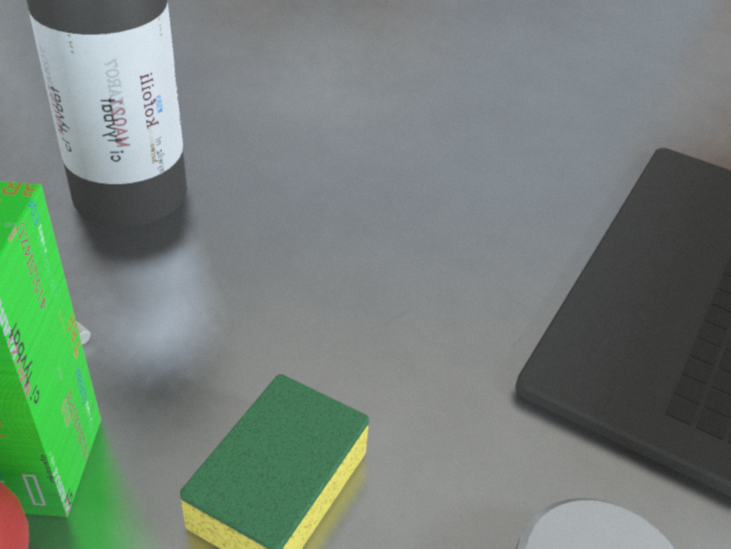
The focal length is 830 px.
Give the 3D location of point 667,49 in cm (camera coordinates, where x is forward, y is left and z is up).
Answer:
(88.4, -32.0, 23.8)

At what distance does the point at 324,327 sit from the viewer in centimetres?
56.0

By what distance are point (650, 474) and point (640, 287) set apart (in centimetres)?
15.0

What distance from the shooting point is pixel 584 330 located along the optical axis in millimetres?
556

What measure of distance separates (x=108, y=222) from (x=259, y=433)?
248 mm

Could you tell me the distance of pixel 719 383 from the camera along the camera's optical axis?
52.8cm

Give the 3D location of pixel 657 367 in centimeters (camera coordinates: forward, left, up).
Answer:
(53.6, -18.8, -6.0)

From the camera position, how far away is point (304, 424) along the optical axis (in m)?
0.458

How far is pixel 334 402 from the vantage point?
1.544ft

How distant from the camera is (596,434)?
1.670 ft

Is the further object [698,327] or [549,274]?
[549,274]

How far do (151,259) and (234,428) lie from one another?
0.192 m

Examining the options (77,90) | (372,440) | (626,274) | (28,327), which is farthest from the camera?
(626,274)

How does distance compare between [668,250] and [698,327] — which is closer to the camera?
[698,327]

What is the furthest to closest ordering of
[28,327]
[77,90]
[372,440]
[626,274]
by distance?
[626,274] > [77,90] > [372,440] > [28,327]

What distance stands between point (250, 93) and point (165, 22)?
0.219 metres

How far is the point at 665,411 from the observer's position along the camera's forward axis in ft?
1.673

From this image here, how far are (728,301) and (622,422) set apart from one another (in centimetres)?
14.7

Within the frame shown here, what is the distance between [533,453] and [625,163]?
0.330 meters

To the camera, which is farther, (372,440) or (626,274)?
(626,274)

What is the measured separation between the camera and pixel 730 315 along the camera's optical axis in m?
0.574

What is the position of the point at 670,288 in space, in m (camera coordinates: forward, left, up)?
(0.592, -0.216, -0.010)

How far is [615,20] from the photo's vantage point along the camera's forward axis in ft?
3.042
